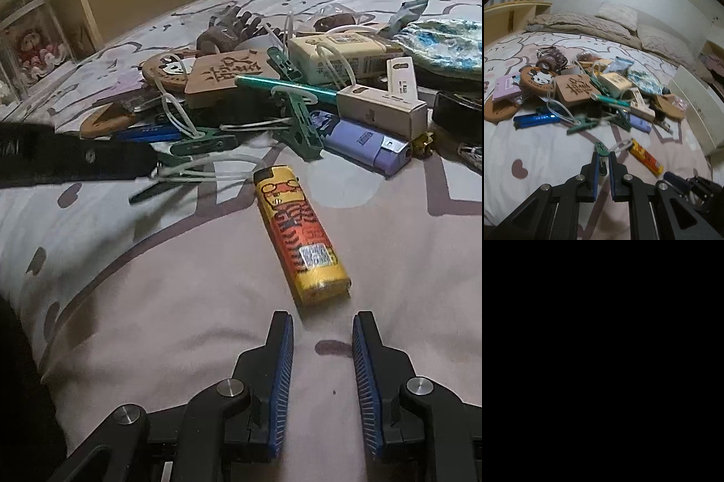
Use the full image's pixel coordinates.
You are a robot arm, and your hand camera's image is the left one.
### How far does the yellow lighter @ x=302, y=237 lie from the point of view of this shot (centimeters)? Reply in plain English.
The estimated depth of the yellow lighter @ x=302, y=237 from the camera is 13.5 centimeters.

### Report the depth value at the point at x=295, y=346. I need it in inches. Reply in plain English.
In this image, the depth of the point at x=295, y=346 is roughly 4.4 inches.

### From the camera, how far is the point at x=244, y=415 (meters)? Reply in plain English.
The point at x=244, y=415 is at a depth of 0.076 meters.

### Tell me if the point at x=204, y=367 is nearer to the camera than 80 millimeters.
nope

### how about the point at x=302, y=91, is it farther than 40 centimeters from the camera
nope

